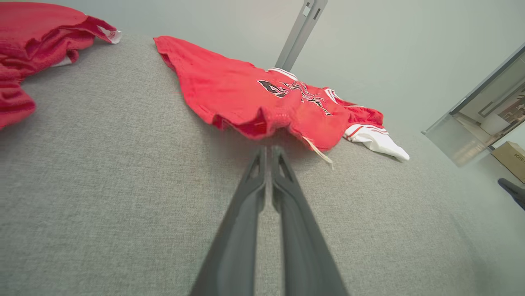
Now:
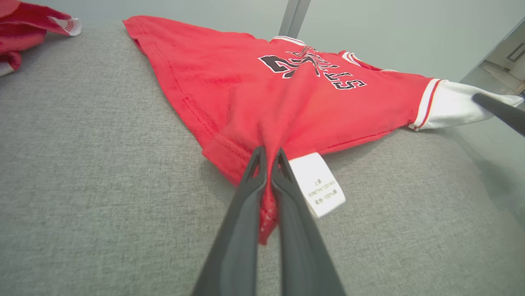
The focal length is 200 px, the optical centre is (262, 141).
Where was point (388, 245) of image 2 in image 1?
[333, 227]
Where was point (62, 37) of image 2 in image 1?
[106, 43]
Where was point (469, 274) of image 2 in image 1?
[394, 260]
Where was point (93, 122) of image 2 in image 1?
[132, 111]
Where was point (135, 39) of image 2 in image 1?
[163, 54]
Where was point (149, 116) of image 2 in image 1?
[172, 113]
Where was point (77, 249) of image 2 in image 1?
[120, 190]
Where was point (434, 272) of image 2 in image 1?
[365, 252]
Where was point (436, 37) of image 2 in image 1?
[408, 87]
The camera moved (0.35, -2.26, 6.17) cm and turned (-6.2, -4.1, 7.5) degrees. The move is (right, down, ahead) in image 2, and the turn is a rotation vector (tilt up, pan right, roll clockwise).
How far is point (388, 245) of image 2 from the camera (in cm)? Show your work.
Same point in image 1: (333, 227)
Lens distortion: small
With the camera's turn undone = (333, 227) rotated by (6.2, 4.1, -7.5) degrees = (356, 194)
Shift in y = 194 - 245 = -51 px
Pixels from centre = 194 - 141 = 53 px
Depth = (focal length * move down - pixels from centre * move ahead) / shift = (200 * (-2.26) - 53 * 6.17) / (-51) = (-452 - 327.01) / (-51) = -779.01 / (-51) = 15.3 cm
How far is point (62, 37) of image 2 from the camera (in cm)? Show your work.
Same point in image 1: (106, 43)
Lens distortion: too large to triangulate
Estimated depth ≈ 20.7 cm
